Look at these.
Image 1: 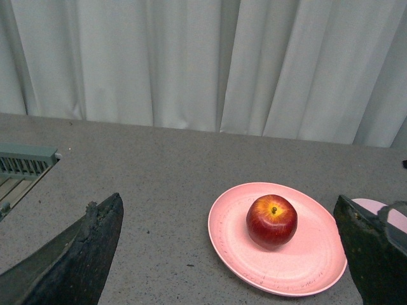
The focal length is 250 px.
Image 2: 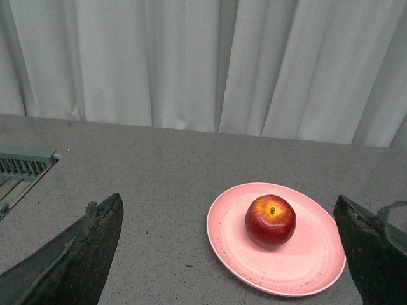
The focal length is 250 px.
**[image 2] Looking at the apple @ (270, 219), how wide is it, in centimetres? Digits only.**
7.5

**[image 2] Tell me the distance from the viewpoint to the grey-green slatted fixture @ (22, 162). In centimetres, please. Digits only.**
60.6

